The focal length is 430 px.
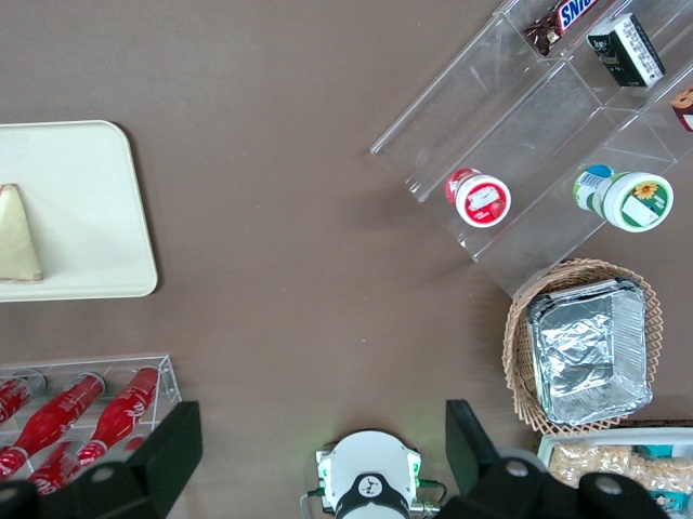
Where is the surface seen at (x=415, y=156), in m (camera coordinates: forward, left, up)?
(0.592, -0.086, 0.138)

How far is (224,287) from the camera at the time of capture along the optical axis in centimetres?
65.4

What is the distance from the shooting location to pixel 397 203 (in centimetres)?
61.3

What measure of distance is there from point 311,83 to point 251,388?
0.487m

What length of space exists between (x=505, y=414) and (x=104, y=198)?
71.9 cm

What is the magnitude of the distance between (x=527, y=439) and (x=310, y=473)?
39.5cm

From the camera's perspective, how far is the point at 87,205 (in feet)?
2.009

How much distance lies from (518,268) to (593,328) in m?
0.128

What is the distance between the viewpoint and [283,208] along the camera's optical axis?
2.014 ft

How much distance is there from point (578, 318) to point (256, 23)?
57.2 cm

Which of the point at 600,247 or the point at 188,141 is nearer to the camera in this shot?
the point at 188,141

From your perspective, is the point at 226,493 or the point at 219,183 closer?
the point at 219,183

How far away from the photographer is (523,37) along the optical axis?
1.743ft

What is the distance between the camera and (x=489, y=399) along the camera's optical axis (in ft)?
2.401

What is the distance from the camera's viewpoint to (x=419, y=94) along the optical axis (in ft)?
1.854

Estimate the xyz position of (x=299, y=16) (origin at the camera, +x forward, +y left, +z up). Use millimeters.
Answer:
(536, 67, 298)

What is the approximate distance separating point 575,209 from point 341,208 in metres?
0.306

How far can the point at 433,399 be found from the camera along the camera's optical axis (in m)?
0.735

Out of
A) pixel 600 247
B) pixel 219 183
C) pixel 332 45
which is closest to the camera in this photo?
pixel 332 45

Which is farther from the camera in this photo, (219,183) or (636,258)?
(636,258)

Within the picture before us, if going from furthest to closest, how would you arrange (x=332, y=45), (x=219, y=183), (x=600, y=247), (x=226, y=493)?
1. (x=226, y=493)
2. (x=600, y=247)
3. (x=219, y=183)
4. (x=332, y=45)

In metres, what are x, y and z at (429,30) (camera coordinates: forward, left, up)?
(0.543, -0.096, 0.284)

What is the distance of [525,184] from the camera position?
600mm
